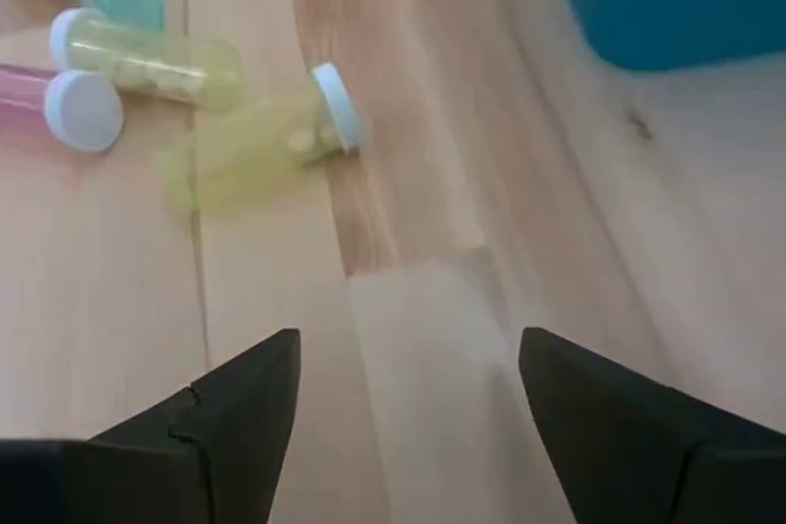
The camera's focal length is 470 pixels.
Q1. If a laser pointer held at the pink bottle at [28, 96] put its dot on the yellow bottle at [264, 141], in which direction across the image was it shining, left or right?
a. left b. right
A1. b

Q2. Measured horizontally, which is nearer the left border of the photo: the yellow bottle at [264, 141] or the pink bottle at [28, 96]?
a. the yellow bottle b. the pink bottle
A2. b

